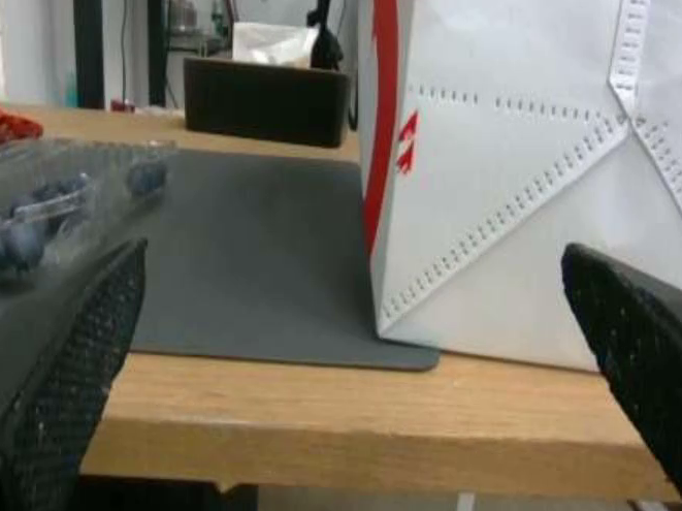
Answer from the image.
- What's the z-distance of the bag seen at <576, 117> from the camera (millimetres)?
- 217 millimetres
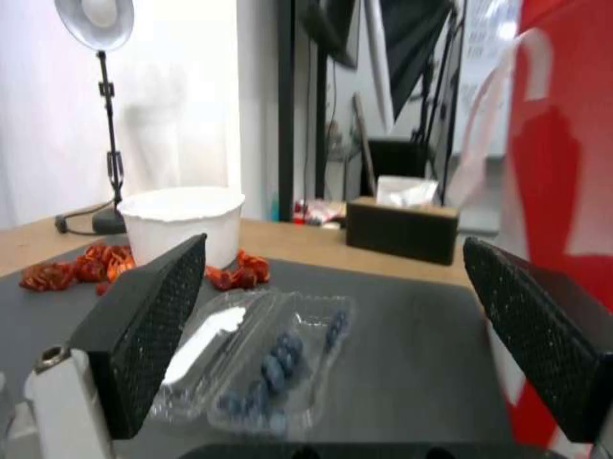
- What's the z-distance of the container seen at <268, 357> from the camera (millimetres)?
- 332 millimetres
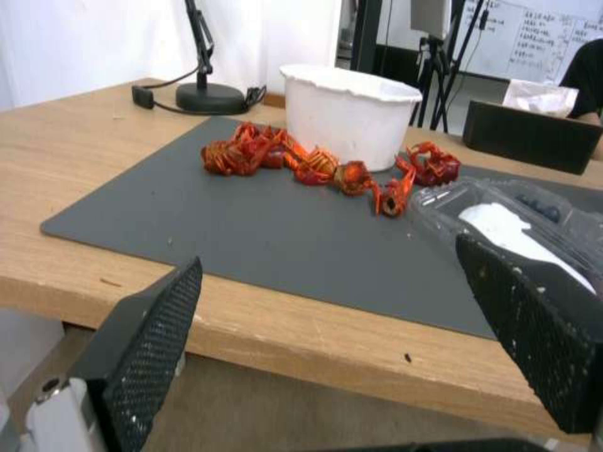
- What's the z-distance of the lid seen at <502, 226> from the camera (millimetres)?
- 322 millimetres
